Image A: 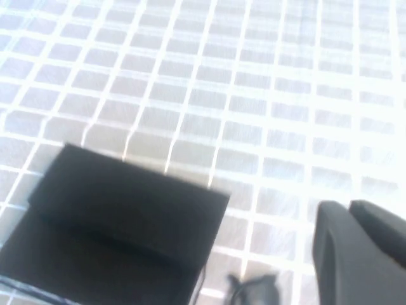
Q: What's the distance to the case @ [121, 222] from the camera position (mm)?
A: 337
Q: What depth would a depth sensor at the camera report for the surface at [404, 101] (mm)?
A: 467
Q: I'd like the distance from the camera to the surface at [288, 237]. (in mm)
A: 374
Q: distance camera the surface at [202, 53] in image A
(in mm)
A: 512
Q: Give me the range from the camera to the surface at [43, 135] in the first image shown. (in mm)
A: 437
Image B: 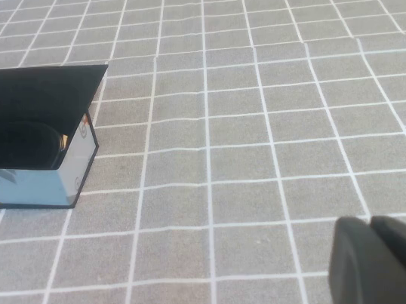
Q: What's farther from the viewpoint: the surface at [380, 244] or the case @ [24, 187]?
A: case @ [24, 187]
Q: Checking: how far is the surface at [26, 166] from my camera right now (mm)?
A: 302
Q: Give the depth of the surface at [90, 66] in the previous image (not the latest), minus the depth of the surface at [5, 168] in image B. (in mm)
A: 195
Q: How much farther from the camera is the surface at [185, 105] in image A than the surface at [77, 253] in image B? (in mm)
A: 176
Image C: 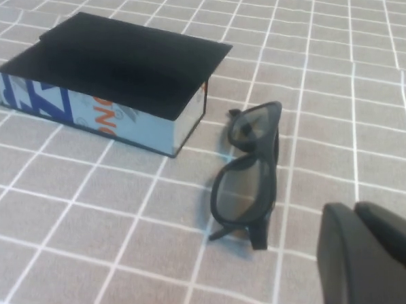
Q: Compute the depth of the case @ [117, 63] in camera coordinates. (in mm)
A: 364
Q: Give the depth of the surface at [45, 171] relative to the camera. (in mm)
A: 311
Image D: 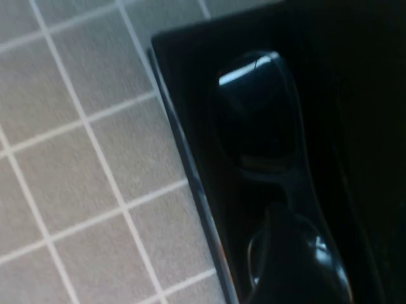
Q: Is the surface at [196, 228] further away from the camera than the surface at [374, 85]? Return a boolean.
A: true
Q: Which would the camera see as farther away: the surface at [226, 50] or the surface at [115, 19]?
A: surface at [115, 19]
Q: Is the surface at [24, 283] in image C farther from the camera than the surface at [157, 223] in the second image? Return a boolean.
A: false
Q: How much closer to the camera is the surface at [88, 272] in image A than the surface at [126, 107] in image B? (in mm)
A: 94
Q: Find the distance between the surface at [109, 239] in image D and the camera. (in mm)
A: 192
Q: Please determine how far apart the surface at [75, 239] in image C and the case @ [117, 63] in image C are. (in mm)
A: 166
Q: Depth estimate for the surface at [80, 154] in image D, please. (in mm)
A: 192
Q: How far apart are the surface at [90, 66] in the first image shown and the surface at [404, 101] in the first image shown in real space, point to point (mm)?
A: 391
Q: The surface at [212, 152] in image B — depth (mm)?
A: 352
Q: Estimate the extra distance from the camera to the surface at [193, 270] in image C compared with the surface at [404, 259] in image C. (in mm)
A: 165
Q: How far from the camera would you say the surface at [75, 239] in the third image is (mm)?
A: 267
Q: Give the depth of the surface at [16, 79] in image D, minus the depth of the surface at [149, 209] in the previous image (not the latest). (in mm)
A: -98
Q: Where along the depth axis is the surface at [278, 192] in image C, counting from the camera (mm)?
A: 307
